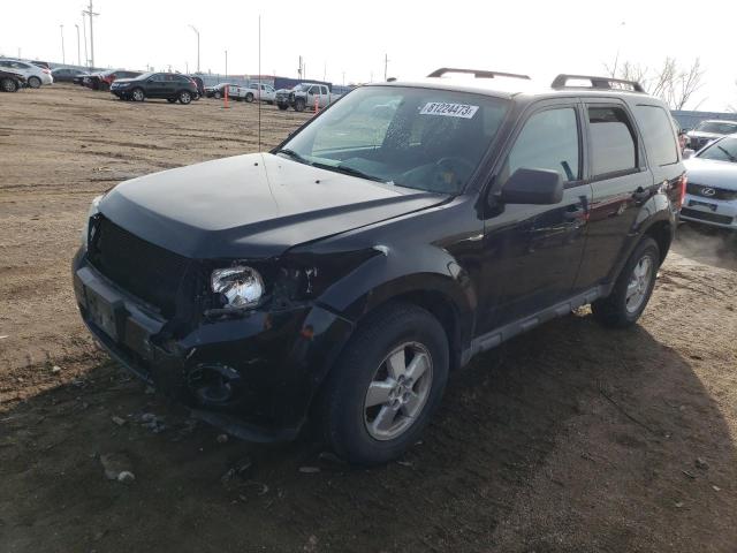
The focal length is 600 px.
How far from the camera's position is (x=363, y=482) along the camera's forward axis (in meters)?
3.02

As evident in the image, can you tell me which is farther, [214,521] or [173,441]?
[173,441]

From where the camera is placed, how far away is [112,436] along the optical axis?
124 inches

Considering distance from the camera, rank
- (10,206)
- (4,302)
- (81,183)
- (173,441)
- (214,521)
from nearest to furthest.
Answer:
(214,521) → (173,441) → (4,302) → (10,206) → (81,183)

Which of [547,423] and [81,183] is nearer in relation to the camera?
[547,423]

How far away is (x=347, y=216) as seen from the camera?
289cm

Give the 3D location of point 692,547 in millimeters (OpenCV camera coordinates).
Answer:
(1492, 1248, 2777)

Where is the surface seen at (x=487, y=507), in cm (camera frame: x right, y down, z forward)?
(57, 111, 290)

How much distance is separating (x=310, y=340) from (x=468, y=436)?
1395 mm

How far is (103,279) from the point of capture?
10.2 ft

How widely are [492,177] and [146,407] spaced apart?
234 centimetres

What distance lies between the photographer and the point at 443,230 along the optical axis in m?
3.06

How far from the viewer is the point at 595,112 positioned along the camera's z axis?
4.29 m

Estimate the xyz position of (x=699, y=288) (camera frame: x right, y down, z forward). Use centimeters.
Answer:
(367, 13, 668)

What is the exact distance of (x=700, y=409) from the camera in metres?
4.02

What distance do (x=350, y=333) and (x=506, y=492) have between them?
119cm

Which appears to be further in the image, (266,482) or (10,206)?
(10,206)

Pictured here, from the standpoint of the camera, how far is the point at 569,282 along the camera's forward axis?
4.19 m

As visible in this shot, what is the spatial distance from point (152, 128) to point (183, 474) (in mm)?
17820

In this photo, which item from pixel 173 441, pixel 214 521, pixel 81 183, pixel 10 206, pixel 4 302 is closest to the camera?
pixel 214 521

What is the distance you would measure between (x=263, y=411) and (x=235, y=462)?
617 millimetres

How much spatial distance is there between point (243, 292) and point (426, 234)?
3.17 ft

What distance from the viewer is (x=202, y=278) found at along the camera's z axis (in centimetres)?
256
